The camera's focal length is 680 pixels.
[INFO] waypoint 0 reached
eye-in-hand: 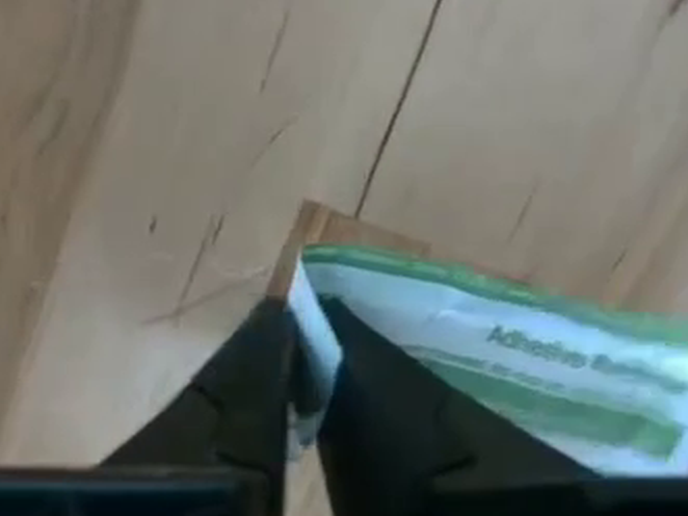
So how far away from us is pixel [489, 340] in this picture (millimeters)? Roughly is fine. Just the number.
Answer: 95
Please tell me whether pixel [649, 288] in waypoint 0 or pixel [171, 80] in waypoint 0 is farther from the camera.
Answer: pixel [649, 288] in waypoint 0
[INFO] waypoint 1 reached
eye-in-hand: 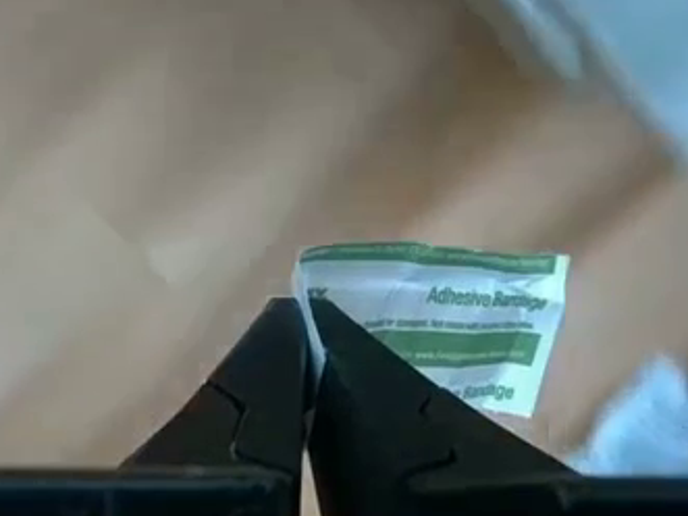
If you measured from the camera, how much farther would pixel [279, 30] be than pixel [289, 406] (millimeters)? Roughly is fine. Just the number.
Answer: 132
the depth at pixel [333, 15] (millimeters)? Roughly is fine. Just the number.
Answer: 205
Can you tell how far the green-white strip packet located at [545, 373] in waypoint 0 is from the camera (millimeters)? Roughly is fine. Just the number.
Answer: 99
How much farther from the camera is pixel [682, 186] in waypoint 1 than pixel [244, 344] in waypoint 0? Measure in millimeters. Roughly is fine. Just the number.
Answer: 142
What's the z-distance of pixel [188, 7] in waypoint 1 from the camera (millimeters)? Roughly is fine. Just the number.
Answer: 199
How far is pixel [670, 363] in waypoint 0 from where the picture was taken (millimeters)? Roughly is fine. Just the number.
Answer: 100
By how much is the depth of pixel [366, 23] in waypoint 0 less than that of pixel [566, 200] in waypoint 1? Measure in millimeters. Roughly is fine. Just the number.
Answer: 155
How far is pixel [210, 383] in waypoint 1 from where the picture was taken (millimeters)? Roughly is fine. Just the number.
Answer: 76
